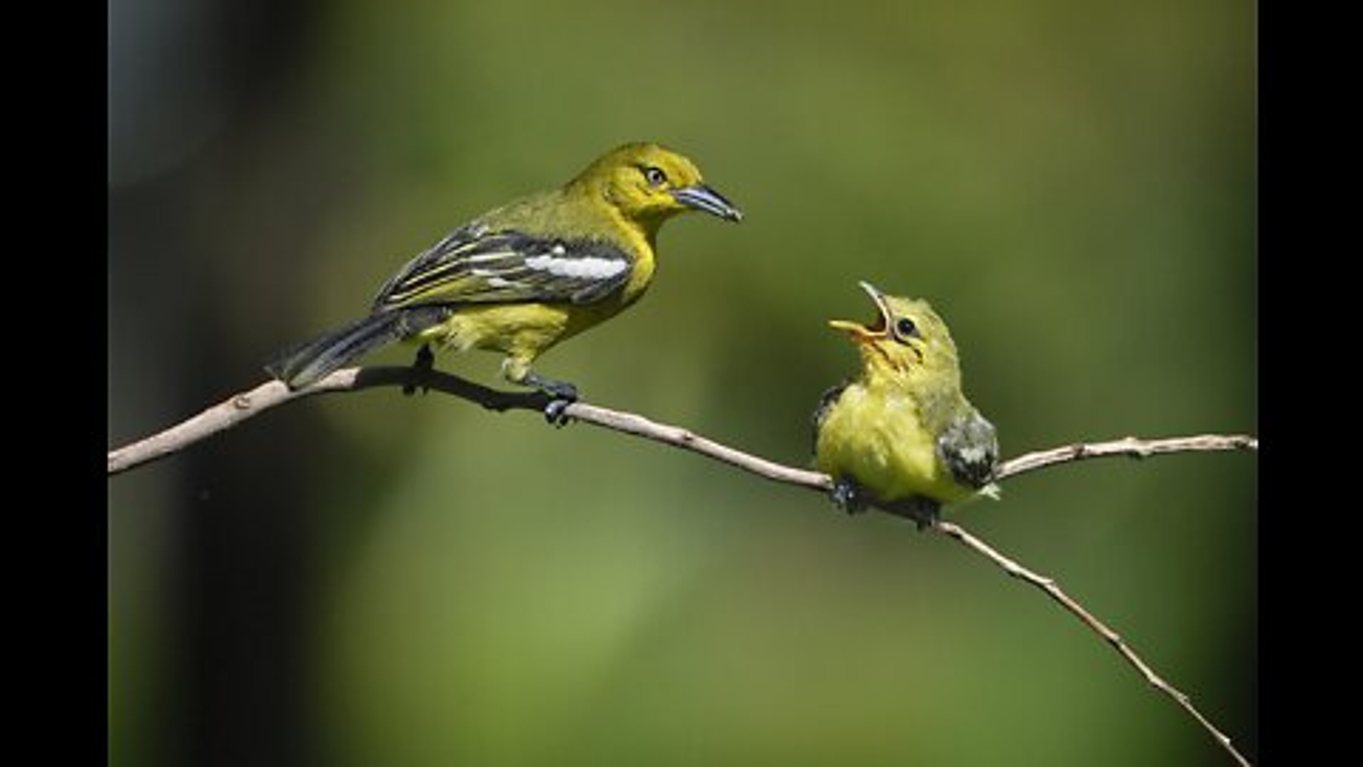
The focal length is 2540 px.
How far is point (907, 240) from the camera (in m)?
0.74
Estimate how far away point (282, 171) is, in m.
0.86
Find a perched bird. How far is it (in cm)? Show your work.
Pixel: (526, 274)
Edge pixels: (288, 382), (708, 188)
Apparent size = sqrt((708 - 288)^2 + (382 - 188)^2) = 463 px
Physical size: about 12.0 cm
Depth = focal length * physical size / apparent size = 2540 * 12.0 / 463 = 65.8 cm
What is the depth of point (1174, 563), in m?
0.84
